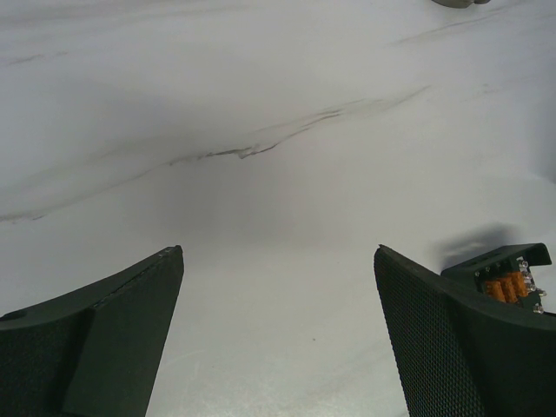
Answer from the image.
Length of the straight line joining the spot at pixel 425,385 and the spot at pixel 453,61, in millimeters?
About 327 mm.
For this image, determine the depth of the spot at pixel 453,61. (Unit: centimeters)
Around 32.6 cm.
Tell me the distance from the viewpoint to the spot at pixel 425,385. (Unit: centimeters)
Estimated at 9.7 cm.
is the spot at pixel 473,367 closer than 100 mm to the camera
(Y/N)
Y
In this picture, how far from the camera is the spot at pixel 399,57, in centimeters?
The camera is 30.6 cm from the spot at pixel 399,57.
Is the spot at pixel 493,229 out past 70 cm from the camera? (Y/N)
N
